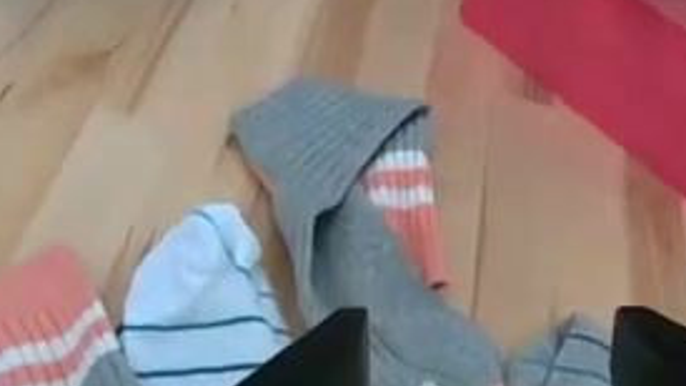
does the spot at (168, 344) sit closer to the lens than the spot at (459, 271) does Yes
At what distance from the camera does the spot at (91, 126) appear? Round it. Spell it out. Forty-four centimetres
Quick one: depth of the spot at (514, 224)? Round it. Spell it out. Forty-six centimetres
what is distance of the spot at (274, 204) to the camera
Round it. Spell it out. Forty-three centimetres
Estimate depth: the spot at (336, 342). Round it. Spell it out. Nine centimetres
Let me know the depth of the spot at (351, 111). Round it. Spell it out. Forty-six centimetres
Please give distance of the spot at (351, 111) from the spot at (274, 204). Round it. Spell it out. Seven centimetres
